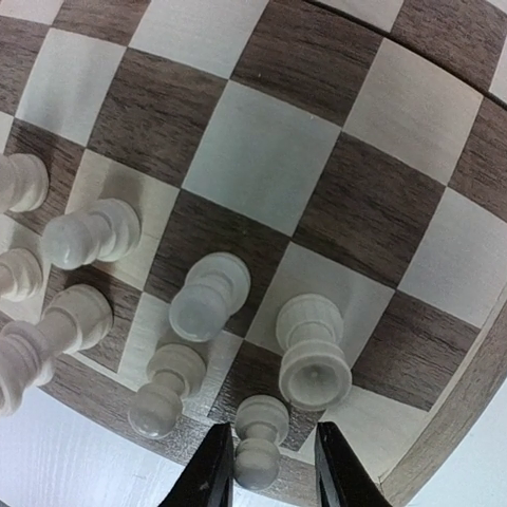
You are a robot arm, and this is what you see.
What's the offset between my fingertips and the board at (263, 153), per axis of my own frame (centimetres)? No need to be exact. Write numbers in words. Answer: Left: zero centimetres, then up: seven centimetres, then forward: three centimetres
